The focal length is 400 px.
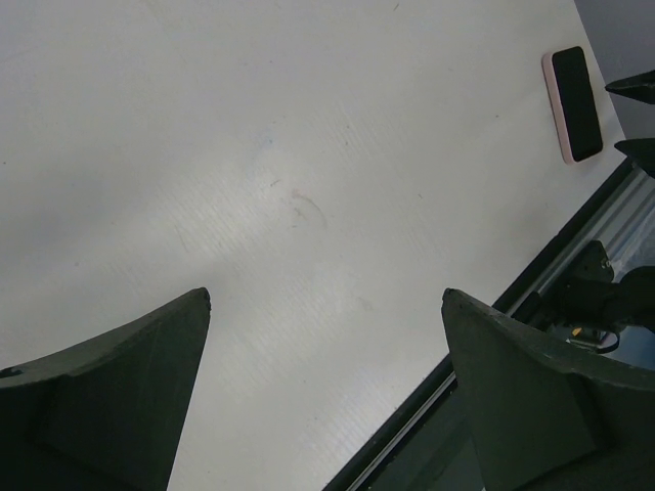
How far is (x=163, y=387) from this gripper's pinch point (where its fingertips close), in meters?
0.06

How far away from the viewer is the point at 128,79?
0.31 metres

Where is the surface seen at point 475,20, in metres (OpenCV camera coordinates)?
(0.170, -0.270, 0.464)

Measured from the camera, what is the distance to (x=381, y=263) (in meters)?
0.41

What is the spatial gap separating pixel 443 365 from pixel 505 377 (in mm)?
385

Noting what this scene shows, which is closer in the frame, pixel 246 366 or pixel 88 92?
pixel 88 92

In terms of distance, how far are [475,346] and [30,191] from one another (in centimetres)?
31.4

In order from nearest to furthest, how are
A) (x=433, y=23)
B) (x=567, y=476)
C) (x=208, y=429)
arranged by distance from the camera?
(x=567, y=476) → (x=208, y=429) → (x=433, y=23)

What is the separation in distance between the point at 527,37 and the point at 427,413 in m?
0.48

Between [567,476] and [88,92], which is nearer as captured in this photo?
[567,476]

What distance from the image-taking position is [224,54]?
340 mm

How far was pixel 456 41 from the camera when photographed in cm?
45.2

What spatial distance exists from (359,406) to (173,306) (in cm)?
32.6

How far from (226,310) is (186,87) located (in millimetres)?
189

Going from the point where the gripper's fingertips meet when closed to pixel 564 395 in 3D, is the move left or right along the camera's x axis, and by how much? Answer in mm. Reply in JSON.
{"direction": "right", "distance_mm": 44}

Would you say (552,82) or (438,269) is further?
(552,82)

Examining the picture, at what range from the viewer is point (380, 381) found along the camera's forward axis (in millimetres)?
418

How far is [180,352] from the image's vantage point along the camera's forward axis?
121 millimetres

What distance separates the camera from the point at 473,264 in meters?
0.47

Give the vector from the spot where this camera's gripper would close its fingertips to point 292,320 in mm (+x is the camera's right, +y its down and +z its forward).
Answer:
(-33, 47, 224)

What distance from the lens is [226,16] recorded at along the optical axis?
1.118 feet

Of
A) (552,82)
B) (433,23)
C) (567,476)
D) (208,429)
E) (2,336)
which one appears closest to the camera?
(567,476)

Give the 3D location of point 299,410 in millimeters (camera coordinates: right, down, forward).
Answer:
(-29, 150, 379)

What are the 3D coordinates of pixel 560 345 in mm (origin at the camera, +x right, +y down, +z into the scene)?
(54, 22, 92)

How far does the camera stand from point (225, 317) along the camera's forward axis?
1.137ft

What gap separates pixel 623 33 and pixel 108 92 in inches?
26.26

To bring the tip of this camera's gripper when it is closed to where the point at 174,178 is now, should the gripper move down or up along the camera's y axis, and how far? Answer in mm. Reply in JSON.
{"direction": "up", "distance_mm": 77}
